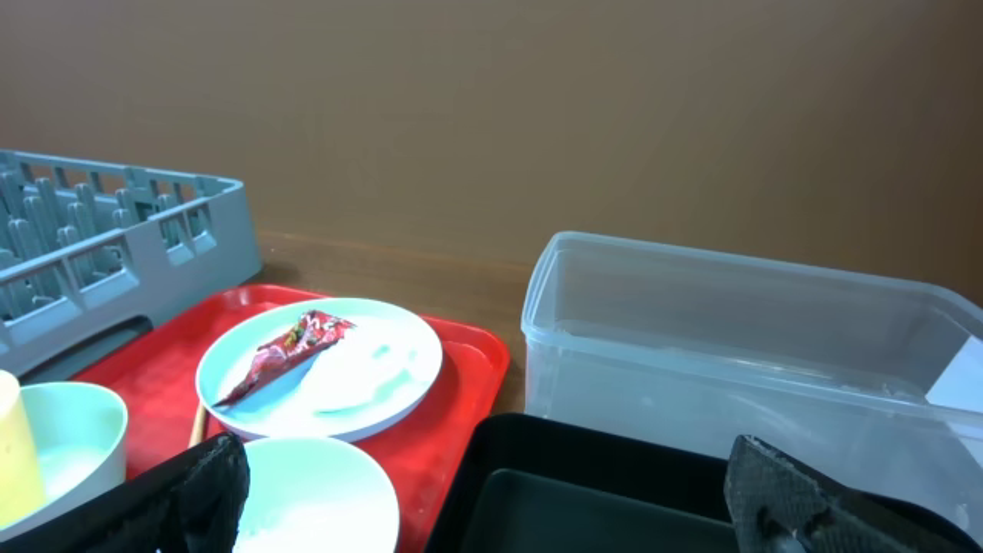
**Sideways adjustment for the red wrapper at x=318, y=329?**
Roughly 15.0 centimetres to the left for the red wrapper at x=318, y=329.

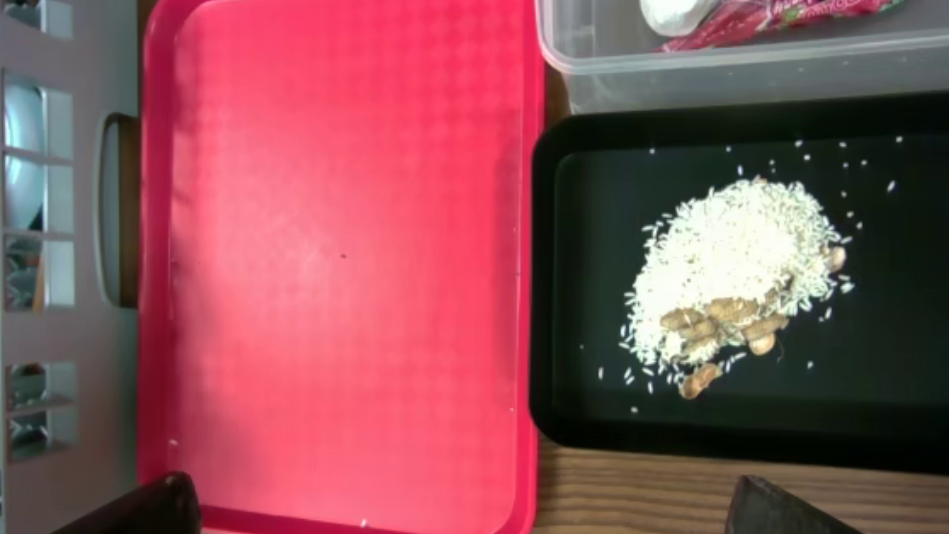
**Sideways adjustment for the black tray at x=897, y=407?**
Roughly 23.6 centimetres to the right for the black tray at x=897, y=407.

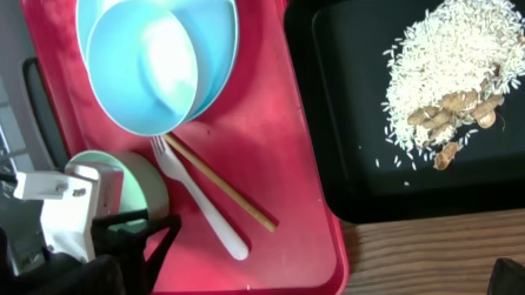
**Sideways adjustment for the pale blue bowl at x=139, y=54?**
Roughly 16.8 centimetres to the left for the pale blue bowl at x=139, y=54.

